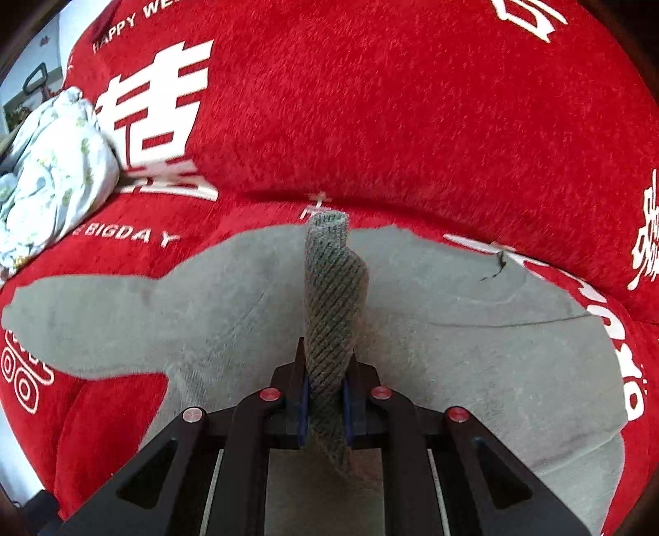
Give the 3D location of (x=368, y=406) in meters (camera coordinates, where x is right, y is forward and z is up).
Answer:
(0.014, 0.074, -0.040)

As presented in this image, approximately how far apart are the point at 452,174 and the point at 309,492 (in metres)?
0.280

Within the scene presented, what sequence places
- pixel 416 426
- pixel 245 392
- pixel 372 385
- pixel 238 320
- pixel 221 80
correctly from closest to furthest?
pixel 416 426, pixel 372 385, pixel 245 392, pixel 238 320, pixel 221 80

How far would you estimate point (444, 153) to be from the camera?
201 mm

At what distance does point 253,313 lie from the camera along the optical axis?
181 millimetres

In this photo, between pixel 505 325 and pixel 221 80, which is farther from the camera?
pixel 221 80

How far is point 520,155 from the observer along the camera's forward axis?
171 mm

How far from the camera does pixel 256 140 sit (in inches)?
9.64

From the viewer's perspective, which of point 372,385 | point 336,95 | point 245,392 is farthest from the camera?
point 336,95

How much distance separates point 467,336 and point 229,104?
35.6cm

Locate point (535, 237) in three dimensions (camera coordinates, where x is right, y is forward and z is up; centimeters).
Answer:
(25.3, 22.0, 5.3)

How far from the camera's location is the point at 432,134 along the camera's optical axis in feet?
0.638

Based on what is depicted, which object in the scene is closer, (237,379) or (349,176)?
(237,379)

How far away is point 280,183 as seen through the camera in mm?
284

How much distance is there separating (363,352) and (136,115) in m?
0.488

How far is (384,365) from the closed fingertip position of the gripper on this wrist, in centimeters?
5.1

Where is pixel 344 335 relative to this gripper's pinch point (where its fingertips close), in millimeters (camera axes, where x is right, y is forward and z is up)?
(6, -46, 19)

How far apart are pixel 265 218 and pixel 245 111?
0.138 meters

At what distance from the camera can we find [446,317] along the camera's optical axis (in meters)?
0.185

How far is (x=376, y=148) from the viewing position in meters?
0.218

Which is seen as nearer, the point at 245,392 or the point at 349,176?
the point at 245,392

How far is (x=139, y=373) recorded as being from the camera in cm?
14.7

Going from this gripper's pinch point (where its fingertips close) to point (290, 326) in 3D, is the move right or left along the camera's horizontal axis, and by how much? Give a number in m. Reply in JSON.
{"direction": "left", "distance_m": 0.024}

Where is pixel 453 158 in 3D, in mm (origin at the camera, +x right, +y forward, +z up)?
(126, 201, 119)

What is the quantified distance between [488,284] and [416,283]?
0.082 m

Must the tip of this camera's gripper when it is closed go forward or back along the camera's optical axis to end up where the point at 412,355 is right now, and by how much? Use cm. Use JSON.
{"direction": "forward", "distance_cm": 3.3}

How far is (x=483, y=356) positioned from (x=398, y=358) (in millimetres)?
72
